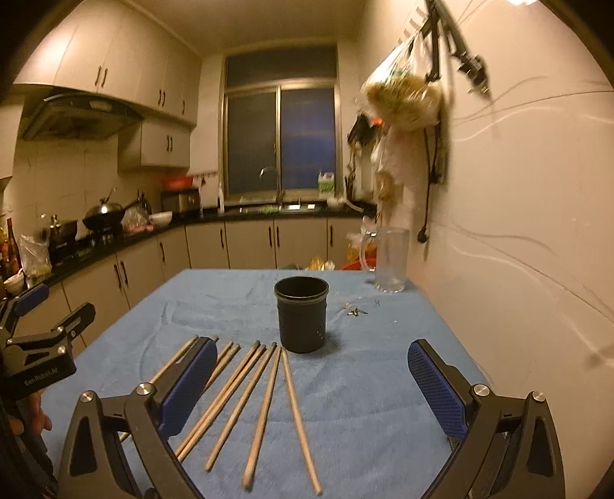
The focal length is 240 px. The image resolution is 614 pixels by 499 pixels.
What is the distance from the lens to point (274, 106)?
1.826 m

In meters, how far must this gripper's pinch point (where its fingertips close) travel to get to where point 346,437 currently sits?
0.166

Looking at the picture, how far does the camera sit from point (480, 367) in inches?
15.66

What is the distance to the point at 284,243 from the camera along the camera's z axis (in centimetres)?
163.3

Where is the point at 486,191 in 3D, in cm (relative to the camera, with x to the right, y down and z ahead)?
(38.8, -17.7, 39.4)

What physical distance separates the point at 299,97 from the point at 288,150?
1.855ft

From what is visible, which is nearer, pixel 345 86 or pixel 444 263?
pixel 444 263

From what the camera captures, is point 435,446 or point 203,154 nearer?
point 435,446

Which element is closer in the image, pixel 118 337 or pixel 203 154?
pixel 118 337

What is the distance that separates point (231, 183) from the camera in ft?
6.923

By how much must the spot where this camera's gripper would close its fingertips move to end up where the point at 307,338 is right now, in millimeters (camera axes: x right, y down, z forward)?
(-5, 64, 215)

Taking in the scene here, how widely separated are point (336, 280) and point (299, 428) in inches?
17.32

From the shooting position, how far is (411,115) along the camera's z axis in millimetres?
518

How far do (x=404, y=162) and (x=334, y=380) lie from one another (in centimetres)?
70.7

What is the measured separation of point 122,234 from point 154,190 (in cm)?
84.6

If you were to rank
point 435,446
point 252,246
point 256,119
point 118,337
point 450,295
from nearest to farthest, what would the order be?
1. point 435,446
2. point 118,337
3. point 450,295
4. point 252,246
5. point 256,119

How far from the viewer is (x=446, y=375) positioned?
7.5 centimetres

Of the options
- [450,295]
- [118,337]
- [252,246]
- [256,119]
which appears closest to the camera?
[118,337]

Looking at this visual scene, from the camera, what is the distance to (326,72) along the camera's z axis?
1.673 metres

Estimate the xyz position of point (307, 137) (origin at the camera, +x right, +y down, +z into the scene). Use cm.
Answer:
(-3.2, -123.5, 193.3)

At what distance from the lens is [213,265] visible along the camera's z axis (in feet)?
5.627

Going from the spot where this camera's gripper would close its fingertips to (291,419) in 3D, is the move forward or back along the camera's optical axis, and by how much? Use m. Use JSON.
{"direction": "forward", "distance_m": 0.103}

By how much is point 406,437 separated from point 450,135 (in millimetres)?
697

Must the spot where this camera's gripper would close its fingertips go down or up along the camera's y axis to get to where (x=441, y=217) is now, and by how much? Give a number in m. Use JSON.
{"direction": "up", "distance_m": 0.201}

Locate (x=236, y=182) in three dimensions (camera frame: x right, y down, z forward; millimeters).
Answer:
(-722, -868, 2106)

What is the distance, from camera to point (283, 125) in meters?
1.897

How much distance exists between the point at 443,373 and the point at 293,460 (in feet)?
0.638
